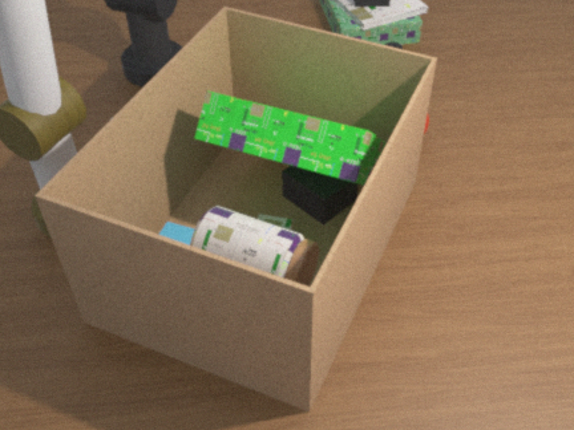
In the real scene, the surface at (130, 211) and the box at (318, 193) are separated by 24.6 cm, point to point.
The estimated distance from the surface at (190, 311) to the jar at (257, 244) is 9.8 cm.
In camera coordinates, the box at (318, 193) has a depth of 92.1 cm.
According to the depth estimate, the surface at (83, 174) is 74.1 cm from the camera.
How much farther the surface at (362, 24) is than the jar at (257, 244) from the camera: 50.4 cm.
